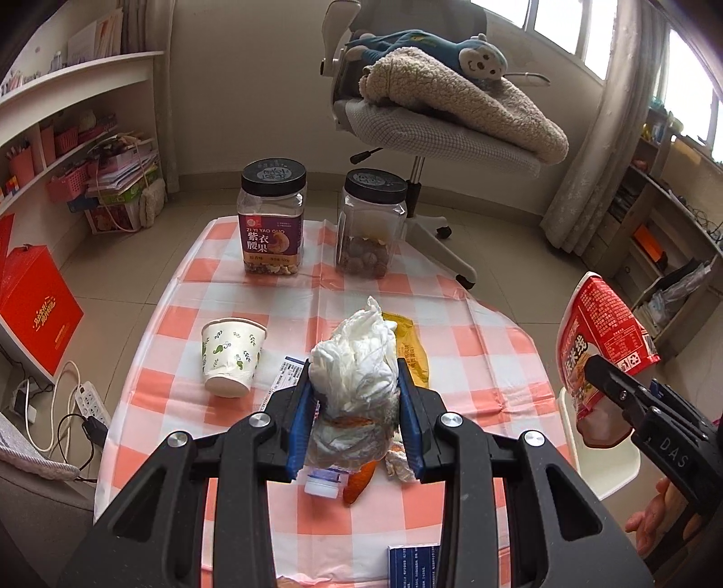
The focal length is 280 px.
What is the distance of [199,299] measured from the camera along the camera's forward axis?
0.386 meters

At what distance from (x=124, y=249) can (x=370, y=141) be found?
1027 millimetres

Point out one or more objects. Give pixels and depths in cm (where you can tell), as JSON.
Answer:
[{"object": "orange peel", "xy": [359, 484], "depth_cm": 23.6}, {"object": "checked table", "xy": [475, 344], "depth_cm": 40.3}, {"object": "paper cup", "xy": [233, 358], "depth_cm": 27.7}, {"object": "yellow wrapper", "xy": [409, 348], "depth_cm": 36.9}, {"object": "blue box", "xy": [414, 566]}]

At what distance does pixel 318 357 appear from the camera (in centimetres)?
10.1

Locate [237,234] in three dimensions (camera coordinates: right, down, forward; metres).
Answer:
(-0.234, -0.128, 0.507)

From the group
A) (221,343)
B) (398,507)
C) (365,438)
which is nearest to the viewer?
(365,438)

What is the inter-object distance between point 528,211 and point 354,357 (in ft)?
5.629

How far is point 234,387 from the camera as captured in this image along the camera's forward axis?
27.2 cm

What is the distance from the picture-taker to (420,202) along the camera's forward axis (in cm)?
133.3

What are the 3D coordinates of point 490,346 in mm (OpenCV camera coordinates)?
(215, 75, 402)

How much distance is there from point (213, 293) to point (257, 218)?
5.56 inches

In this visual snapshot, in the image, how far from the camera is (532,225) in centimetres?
141.2

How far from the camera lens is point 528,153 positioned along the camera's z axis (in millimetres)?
491

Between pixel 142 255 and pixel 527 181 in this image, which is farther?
pixel 527 181

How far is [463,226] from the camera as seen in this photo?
1.234m

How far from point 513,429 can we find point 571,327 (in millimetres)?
222

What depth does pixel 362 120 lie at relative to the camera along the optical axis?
440 millimetres

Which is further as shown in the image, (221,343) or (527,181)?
(527,181)
